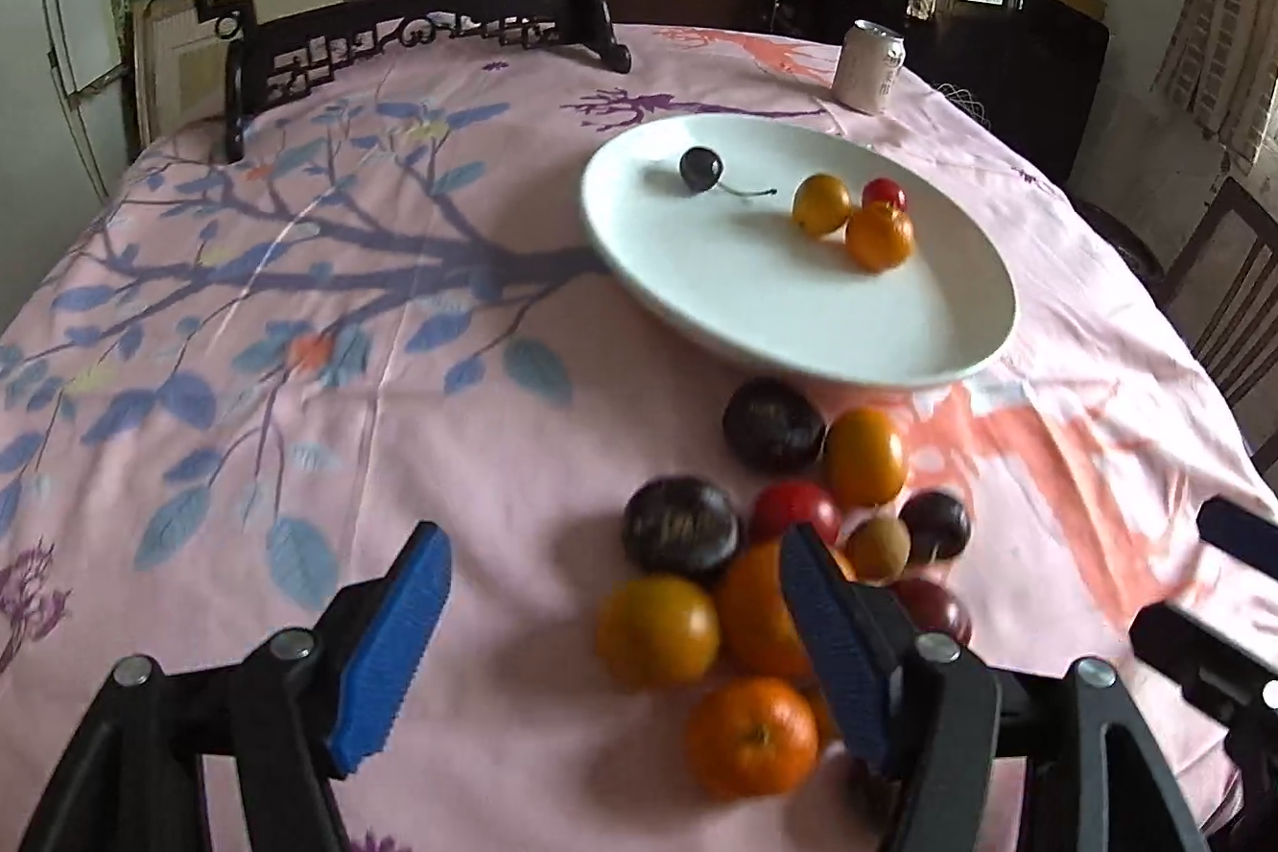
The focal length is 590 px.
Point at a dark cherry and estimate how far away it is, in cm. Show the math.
Position in the image: (774, 431)
Edge pixels: (732, 396), (813, 461)
Size in pixels = √((813 − 732)² + (461 − 396)²) = 104 px
Actual size ≈ 4.1 cm
Depth = focal length × actual size ÷ size in pixels = 590 × 4.1 ÷ 104 = 23.3 cm
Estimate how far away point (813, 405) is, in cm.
23.1
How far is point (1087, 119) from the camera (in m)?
1.087
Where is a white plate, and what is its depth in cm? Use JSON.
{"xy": [716, 262], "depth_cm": 30.9}
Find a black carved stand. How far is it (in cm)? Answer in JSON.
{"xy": [284, 59], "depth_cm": 42.2}
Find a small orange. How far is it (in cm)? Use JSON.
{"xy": [753, 743], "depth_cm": 13.5}
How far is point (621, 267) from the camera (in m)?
0.251
